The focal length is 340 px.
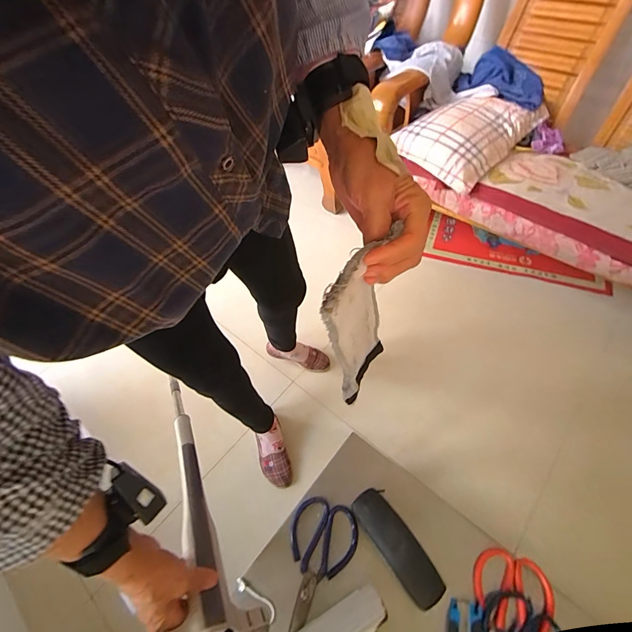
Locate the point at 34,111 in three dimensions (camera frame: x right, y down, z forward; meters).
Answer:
(-0.107, -0.078, 0.130)

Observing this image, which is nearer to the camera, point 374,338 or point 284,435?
point 374,338

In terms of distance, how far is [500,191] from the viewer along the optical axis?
119.8 cm

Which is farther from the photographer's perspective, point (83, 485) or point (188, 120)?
point (83, 485)

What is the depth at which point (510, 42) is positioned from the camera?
144.2cm

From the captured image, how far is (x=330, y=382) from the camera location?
1.277 meters

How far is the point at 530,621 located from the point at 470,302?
3.784ft

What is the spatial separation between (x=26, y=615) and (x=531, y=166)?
212.8cm

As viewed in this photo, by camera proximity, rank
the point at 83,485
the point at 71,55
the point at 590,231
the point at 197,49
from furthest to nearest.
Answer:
the point at 590,231 → the point at 83,485 → the point at 197,49 → the point at 71,55

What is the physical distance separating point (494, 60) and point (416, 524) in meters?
1.746

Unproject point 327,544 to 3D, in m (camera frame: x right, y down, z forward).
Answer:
(0.018, 0.356, 0.533)

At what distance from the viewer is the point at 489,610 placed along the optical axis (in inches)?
18.79

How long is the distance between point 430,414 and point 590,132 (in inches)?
49.75

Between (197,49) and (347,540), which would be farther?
(347,540)

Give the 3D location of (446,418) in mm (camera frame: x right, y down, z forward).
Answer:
(444, 347, 1163)

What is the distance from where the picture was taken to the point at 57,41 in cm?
12.4

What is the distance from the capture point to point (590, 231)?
1088mm

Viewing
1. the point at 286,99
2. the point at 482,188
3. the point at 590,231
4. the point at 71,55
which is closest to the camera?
the point at 71,55

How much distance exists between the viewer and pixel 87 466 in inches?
12.56

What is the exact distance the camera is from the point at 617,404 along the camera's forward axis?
1259 millimetres

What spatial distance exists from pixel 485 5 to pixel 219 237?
201.1 centimetres

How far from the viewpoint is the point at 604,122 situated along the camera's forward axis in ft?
4.280

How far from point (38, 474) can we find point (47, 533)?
53 millimetres
